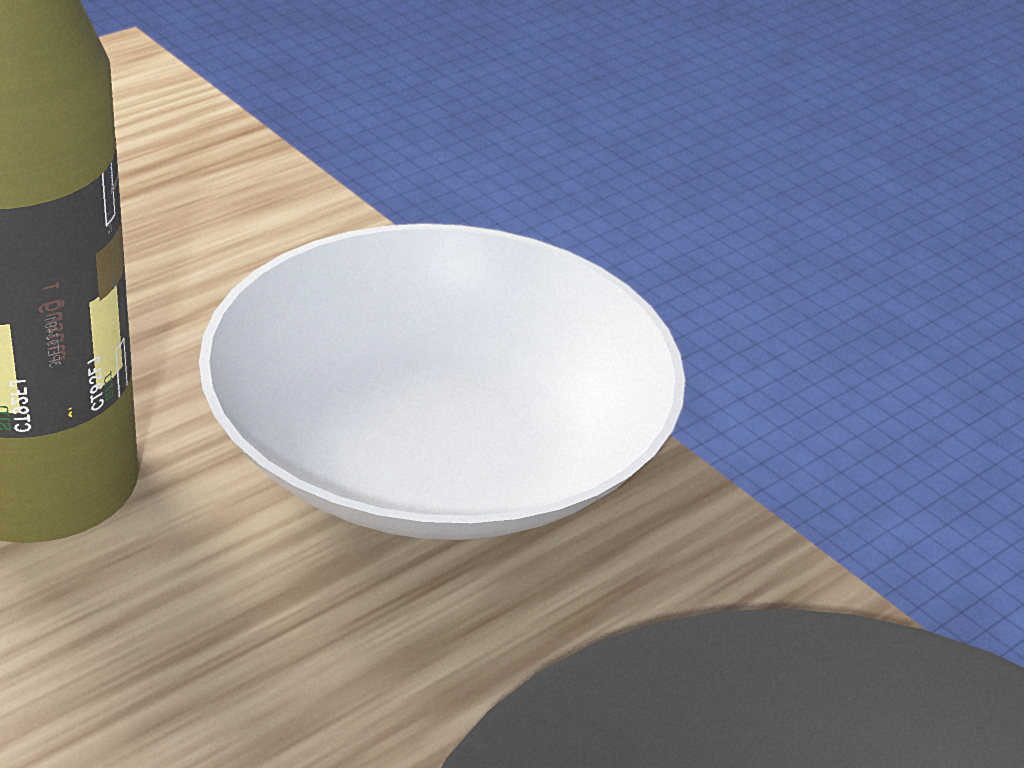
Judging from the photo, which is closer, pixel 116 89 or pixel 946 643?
pixel 946 643

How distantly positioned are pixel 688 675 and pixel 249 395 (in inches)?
6.49

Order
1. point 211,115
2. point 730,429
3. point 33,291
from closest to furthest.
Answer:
point 33,291 < point 211,115 < point 730,429

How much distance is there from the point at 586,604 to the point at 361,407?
0.347ft

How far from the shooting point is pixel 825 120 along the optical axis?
2.384 meters

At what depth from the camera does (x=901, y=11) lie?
2.662 m

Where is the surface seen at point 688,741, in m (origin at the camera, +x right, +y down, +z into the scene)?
(0.046, 0.094, 0.466)

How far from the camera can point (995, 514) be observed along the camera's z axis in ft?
5.848

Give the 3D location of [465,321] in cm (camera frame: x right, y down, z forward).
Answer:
(-1.6, -2.1, 59.9)

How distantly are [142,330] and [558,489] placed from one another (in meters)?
0.158

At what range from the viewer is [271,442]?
540 millimetres

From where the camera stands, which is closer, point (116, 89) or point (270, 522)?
point (270, 522)

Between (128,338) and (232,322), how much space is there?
50 millimetres

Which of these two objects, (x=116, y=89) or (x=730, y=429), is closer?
(x=116, y=89)

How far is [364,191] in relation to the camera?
7.082 ft

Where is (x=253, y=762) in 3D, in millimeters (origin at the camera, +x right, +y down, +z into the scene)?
(-67, 98, 462)

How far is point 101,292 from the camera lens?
0.482m

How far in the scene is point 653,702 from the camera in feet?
1.539

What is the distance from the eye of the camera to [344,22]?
8.192 feet

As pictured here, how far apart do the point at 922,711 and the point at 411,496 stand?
0.163m

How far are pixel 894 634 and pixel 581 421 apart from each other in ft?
0.425

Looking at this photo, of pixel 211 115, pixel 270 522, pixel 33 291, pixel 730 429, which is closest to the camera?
pixel 33 291

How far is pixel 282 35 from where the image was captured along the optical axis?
245.3 centimetres
